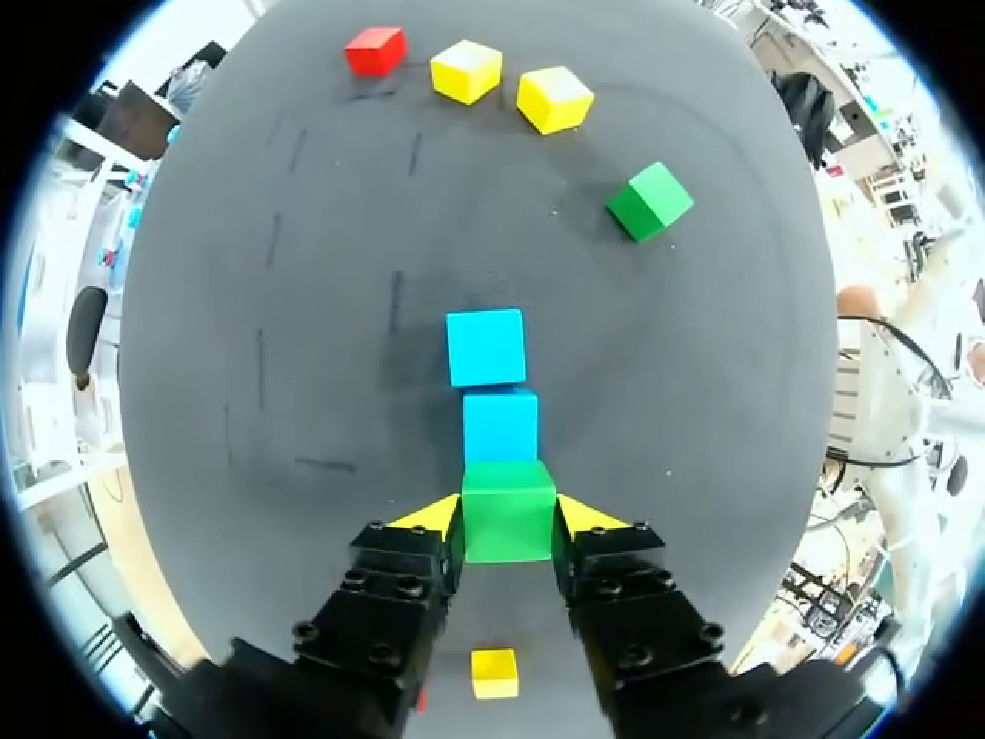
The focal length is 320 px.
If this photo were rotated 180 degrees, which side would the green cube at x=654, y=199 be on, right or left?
left

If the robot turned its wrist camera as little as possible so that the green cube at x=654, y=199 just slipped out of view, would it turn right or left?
left

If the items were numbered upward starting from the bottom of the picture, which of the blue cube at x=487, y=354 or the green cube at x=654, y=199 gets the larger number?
the green cube

